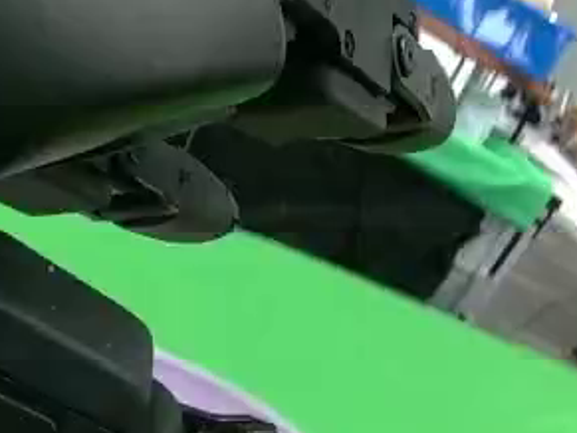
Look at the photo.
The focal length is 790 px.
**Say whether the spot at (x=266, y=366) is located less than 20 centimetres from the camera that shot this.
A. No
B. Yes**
A. No

